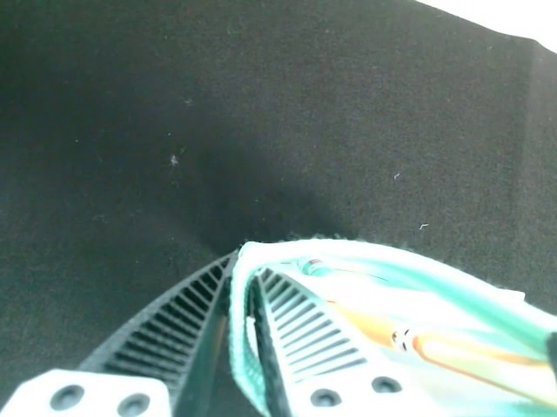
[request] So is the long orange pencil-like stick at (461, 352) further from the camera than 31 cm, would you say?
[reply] No
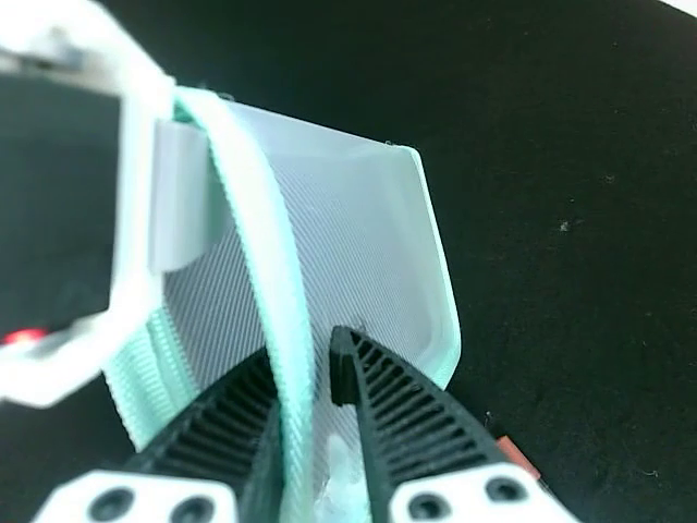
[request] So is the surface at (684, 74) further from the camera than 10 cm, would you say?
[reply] Yes
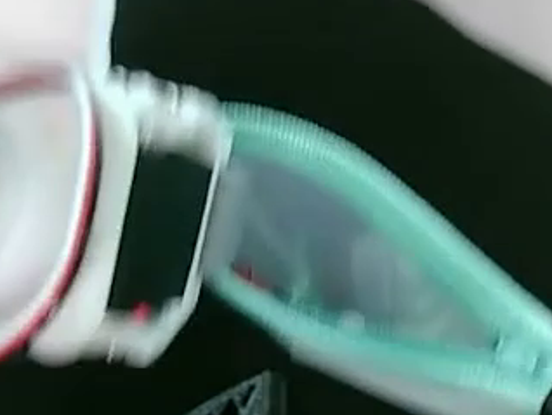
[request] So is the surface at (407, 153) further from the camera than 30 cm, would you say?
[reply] Yes
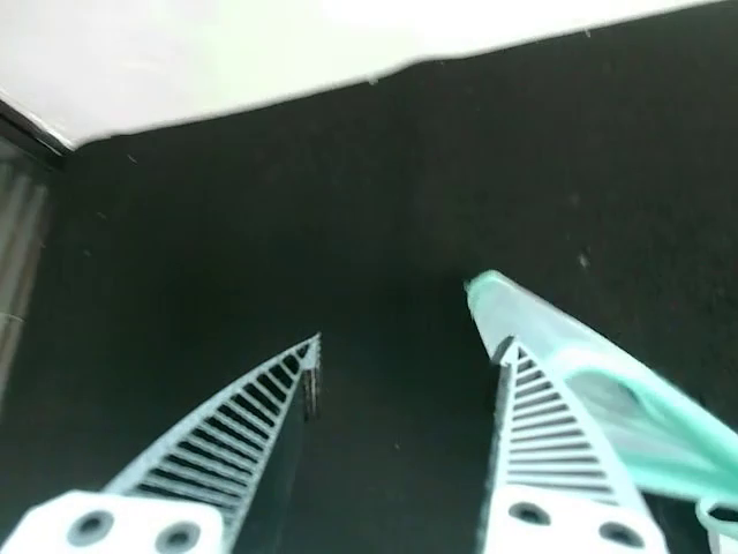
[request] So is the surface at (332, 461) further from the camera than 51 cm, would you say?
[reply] No
